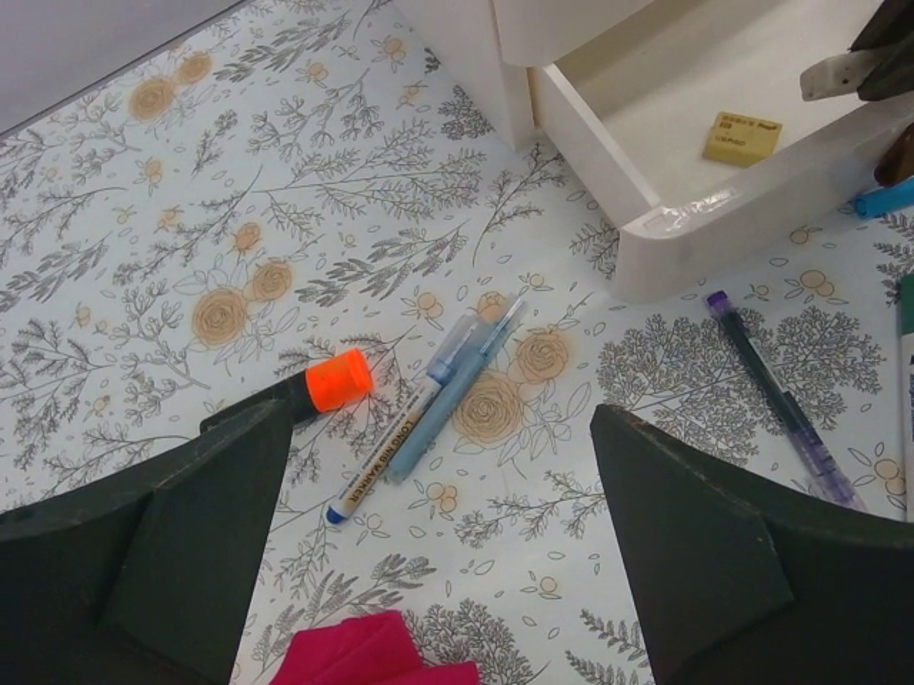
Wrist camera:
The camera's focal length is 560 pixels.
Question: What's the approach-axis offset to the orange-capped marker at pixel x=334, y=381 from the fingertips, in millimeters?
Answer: Roughly 100 millimeters.

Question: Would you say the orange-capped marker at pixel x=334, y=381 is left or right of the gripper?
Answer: Left.

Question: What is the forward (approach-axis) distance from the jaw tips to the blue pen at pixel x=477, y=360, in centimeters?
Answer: Roughly 10.4 centimeters.

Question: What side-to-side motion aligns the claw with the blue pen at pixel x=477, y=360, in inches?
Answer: Right 0.7 inches.

